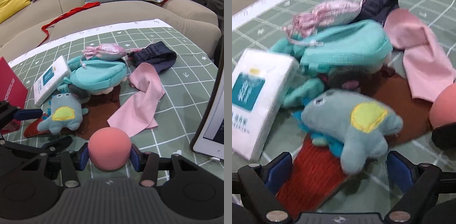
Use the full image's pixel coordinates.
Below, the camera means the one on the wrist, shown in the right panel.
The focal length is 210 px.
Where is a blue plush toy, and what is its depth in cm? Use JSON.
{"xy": [352, 120], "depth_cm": 13.9}
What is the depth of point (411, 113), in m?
0.180
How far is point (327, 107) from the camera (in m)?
0.154
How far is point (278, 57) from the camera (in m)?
0.185
